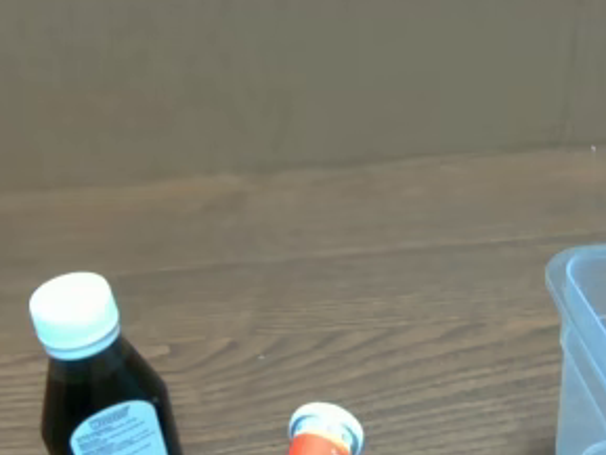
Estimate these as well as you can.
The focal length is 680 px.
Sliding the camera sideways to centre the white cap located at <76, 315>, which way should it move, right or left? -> Left.
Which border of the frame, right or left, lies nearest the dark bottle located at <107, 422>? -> Left.
